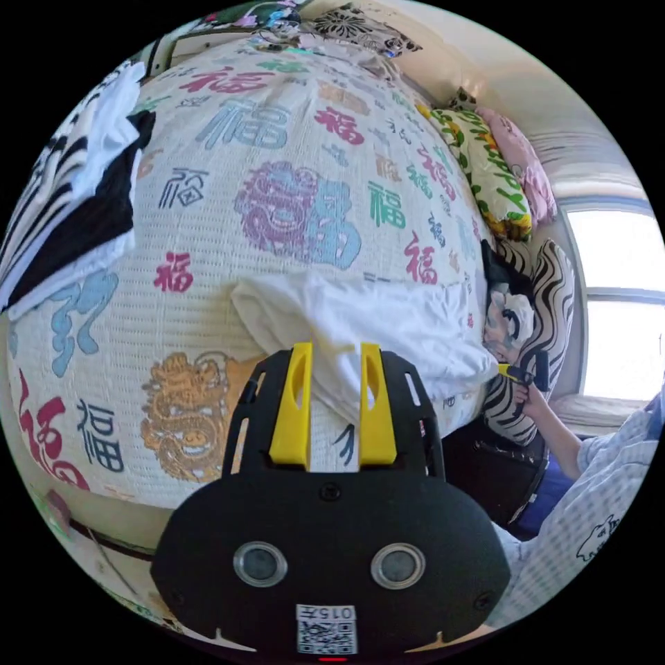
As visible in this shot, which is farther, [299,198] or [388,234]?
[388,234]

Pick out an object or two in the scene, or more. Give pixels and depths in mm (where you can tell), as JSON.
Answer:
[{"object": "patterned quilt", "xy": [277, 173], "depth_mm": 188}, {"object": "white t-shirt", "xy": [360, 325]}]

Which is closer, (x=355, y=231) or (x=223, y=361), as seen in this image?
(x=223, y=361)

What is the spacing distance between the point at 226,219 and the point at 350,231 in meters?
0.162

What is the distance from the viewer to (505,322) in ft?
1.707

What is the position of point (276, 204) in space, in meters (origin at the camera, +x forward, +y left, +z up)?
(0.192, 0.071, 0.159)

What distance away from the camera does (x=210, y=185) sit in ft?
0.488

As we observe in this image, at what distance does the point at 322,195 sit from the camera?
223mm

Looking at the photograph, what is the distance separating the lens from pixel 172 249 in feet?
0.462

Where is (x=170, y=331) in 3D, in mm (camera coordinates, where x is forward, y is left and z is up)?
(149, 161, 8)

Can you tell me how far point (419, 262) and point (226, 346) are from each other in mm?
336

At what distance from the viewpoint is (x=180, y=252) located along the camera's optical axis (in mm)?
146

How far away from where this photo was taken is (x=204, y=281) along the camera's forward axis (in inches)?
6.41

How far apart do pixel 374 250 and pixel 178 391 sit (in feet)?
1.005

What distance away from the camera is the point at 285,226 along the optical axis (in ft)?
0.655

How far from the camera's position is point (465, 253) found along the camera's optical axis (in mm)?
455

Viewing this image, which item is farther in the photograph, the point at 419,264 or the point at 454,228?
the point at 454,228

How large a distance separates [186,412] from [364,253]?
0.965 feet
